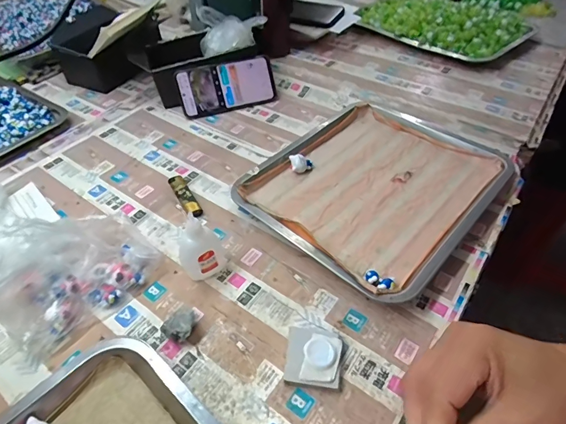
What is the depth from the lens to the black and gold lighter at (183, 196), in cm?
50.9
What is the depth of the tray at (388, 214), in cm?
50.7
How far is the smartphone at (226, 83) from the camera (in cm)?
65.7
